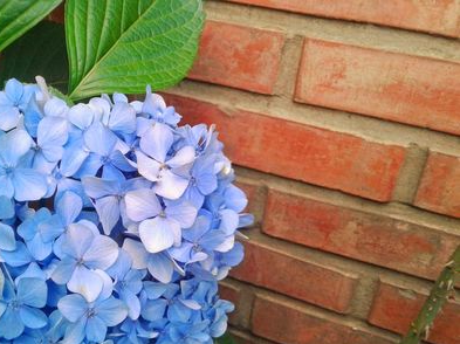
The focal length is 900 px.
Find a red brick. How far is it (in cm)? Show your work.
Position in the image: (301, 149)
Endpoints: (167, 100), (395, 179)
Apparent size = √((395 − 167)² + (179 − 100)²) = 241 px
Real size ≈ 16.8 cm
Distance from the camera = focal length × real size ÷ apparent size = 900 × 16.8 ÷ 241 = 62.7 cm
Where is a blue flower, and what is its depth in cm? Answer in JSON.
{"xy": [8, 169], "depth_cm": 46.9}
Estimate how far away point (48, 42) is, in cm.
65.4
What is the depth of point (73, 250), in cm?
46.0
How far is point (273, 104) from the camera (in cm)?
62.8
